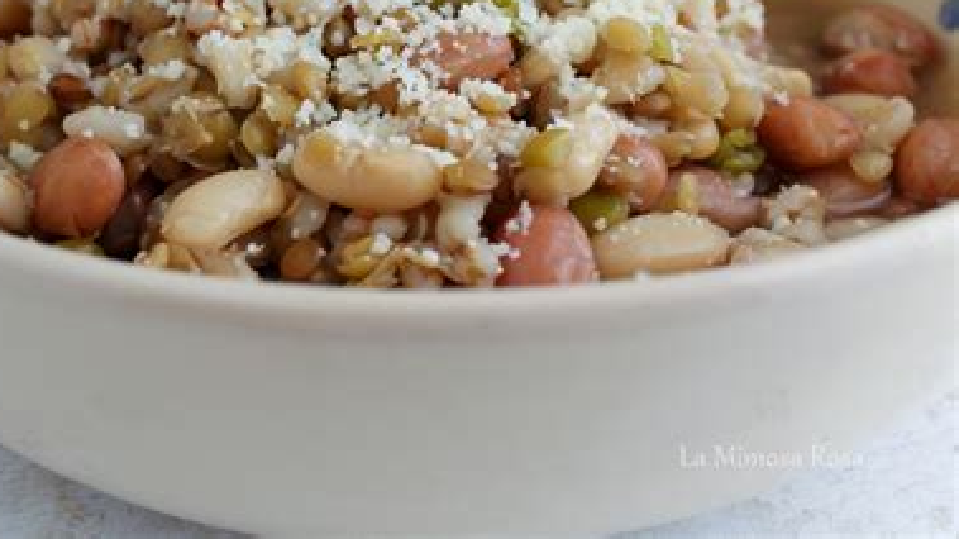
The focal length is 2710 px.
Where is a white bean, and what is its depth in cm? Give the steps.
Position in the image: (365, 173)
Edge pixels: (294, 160), (441, 188)
Span in the image = √((441 − 294)² + (188 − 160)²) = 150 px
Real span ≈ 1.7 cm
Distance from the camera = focal length × real span ÷ span in the image = 2710 × 1.7 ÷ 150 = 30.7 cm
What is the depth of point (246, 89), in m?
0.315
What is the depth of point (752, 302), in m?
0.271
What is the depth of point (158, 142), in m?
0.320
